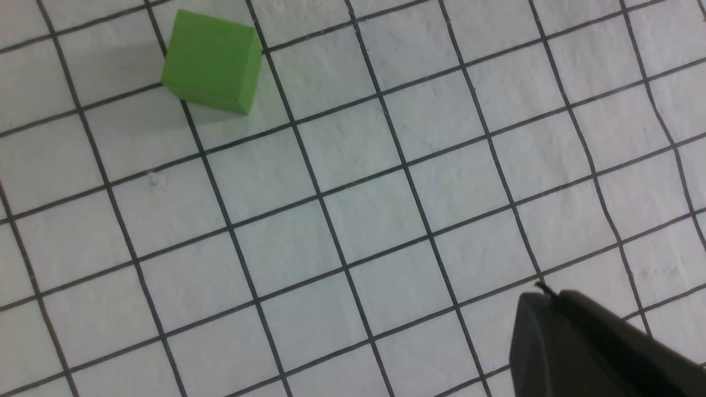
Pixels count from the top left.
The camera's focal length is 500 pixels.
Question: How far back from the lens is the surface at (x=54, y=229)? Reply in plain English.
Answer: The z-distance from the camera to the surface at (x=54, y=229) is 24.3 centimeters.

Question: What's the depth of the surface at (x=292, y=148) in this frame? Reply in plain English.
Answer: The distance between the lens and the surface at (x=292, y=148) is 25.9 centimeters.

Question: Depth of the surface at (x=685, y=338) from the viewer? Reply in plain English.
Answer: The camera is separated from the surface at (x=685, y=338) by 27.5 centimeters.

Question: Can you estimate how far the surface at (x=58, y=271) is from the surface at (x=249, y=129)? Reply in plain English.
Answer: From the surface at (x=249, y=129) to the surface at (x=58, y=271) it is 11.5 centimeters.

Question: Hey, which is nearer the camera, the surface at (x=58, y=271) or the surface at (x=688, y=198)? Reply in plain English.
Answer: In this photo, of the surface at (x=58, y=271) and the surface at (x=688, y=198), the one closer to the camera is the surface at (x=58, y=271).

